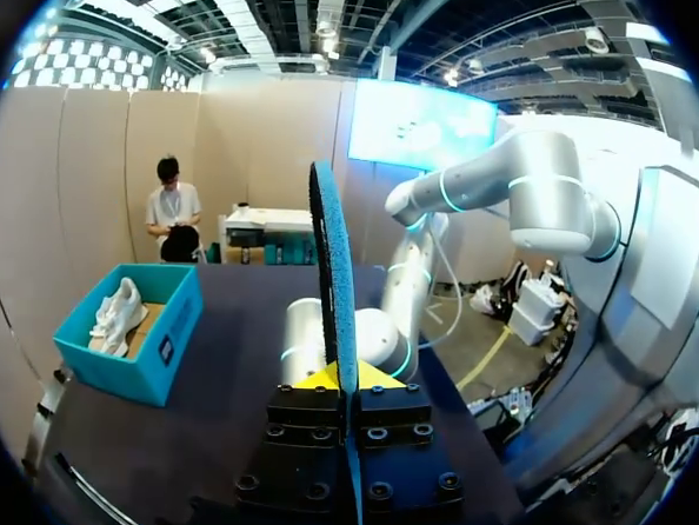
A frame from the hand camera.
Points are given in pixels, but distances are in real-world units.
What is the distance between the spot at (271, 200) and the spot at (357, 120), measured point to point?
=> Approx. 107.6 centimeters.
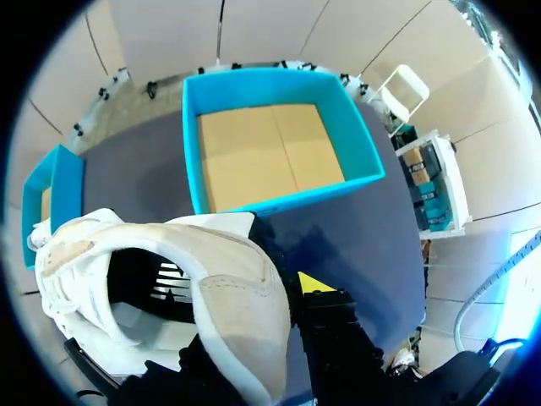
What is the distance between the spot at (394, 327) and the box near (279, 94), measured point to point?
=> Approx. 85.1 centimeters.
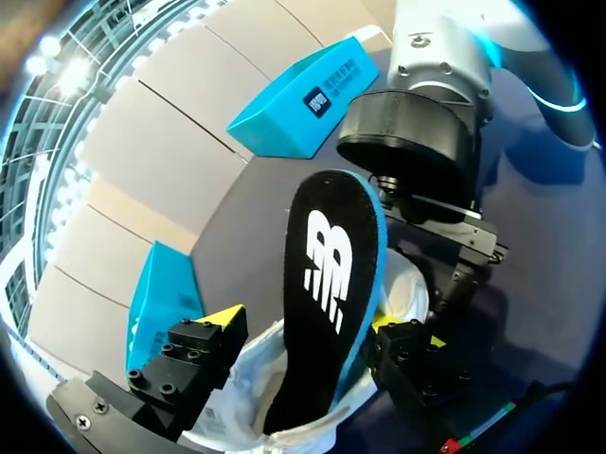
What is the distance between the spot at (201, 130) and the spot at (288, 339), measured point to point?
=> Approx. 173.4 centimeters.
